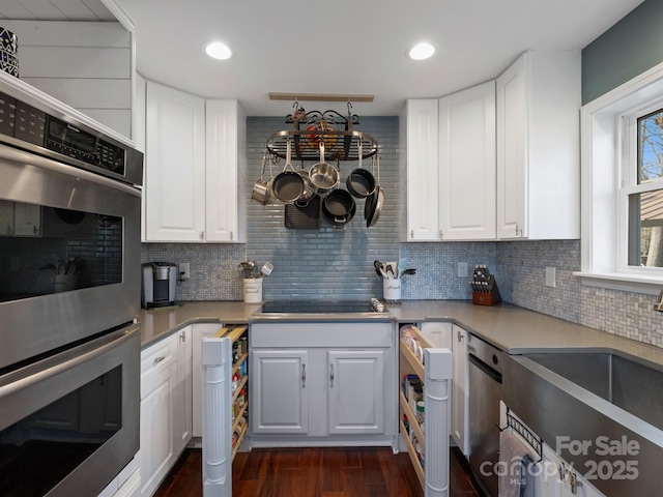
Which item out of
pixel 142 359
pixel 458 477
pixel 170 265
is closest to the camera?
pixel 142 359

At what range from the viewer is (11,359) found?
643 mm

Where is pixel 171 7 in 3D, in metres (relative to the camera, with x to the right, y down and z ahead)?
(-0.71, -1.07, 1.37)

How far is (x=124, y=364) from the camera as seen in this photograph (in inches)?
39.2

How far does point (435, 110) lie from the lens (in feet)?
7.18

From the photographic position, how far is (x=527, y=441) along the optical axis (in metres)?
1.16

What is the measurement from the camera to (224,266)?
97.0 inches

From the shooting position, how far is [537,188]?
1.70 m

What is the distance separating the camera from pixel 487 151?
1989 mm

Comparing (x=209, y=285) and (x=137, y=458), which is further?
(x=209, y=285)

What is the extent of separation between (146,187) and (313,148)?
3.58ft

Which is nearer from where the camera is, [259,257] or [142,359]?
[142,359]

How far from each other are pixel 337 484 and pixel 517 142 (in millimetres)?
2156

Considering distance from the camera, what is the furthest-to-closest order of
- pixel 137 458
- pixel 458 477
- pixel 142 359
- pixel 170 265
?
pixel 170 265
pixel 458 477
pixel 142 359
pixel 137 458

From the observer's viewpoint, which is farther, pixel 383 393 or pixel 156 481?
pixel 383 393

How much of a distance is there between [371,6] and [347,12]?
0.11m

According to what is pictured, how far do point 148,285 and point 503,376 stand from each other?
2.16 meters

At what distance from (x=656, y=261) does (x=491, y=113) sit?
1.17m

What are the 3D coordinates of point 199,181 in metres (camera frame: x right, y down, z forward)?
(-0.92, -0.47, 2.14)

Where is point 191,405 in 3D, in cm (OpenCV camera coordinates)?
(-84, 94, 184)

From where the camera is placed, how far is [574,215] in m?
1.68

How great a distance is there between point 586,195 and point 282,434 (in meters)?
2.23

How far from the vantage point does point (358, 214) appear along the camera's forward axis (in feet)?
8.19
